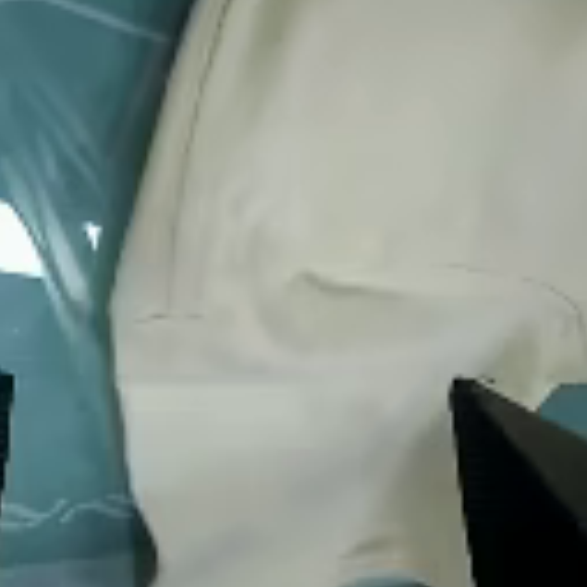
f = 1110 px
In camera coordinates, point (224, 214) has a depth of 223 millimeters.
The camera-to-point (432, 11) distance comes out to 222 millimeters.
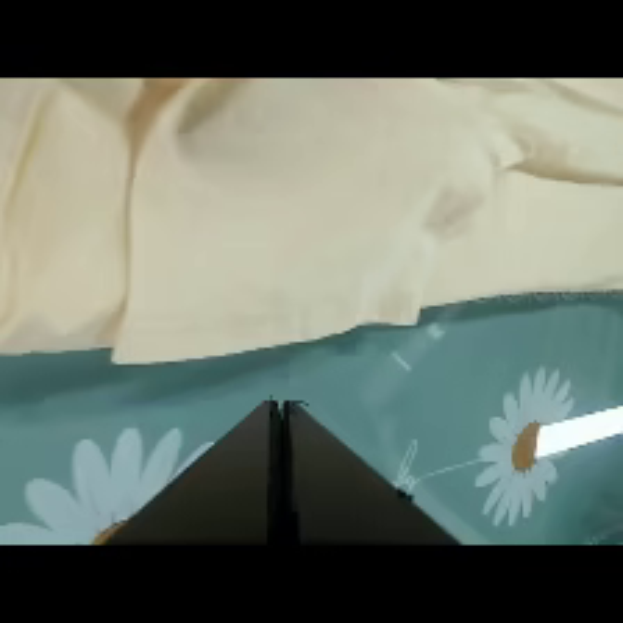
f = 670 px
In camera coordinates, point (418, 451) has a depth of 408 millimeters.
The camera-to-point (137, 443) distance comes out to 282 millimeters.
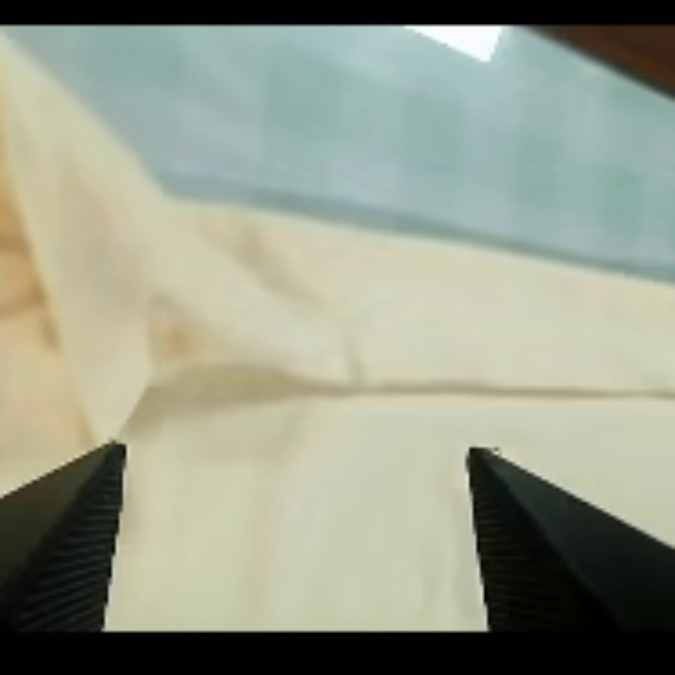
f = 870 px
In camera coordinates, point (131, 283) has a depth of 317 millimeters.
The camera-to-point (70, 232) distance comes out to 303 millimeters.
